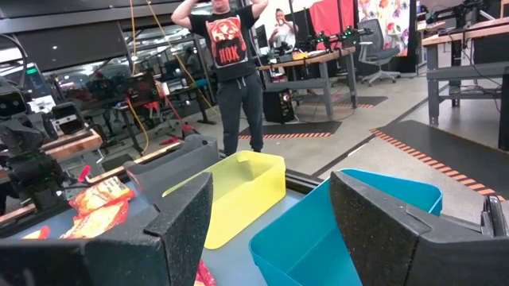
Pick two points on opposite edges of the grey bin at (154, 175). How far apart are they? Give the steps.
Physical size ~ 18.6 cm
Opposite edges: (135, 184), (217, 143)
Size in the image = sqrt((217 - 135)**2 + (184 - 143)**2) = 92 px
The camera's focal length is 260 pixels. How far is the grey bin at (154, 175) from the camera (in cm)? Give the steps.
Distance = focal length * physical size / size in the image = 260 * 18.6 / 92 = 52.6 cm
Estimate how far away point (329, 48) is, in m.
3.25
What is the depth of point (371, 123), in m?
2.86
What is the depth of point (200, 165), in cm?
56.5
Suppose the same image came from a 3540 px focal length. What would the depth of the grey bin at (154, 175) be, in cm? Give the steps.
Distance = focal length * physical size / size in the image = 3540 * 18.6 / 92 = 715.7 cm
